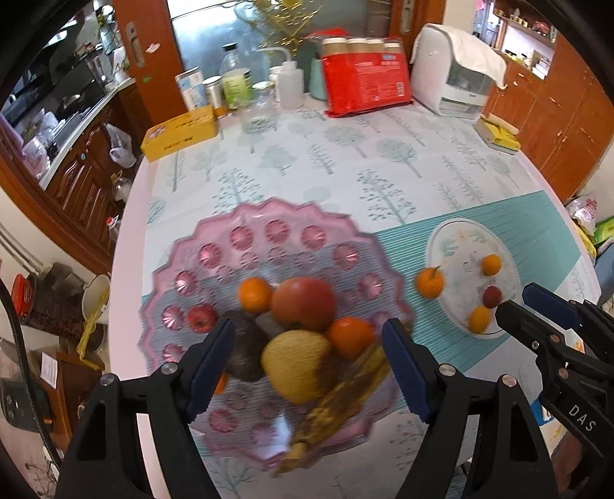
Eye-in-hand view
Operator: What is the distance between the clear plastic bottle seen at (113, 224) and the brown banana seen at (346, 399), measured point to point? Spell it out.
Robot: one hundred forty-three centimetres
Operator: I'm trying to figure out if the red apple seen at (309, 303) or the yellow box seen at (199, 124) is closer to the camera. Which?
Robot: the red apple
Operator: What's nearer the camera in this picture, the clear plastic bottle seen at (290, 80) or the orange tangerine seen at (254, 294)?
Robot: the orange tangerine
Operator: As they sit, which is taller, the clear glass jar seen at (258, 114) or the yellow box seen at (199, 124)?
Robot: the clear glass jar
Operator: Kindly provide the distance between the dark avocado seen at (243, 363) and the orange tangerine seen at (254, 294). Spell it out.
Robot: eight centimetres
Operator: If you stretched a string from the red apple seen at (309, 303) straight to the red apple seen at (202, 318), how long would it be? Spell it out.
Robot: eleven centimetres
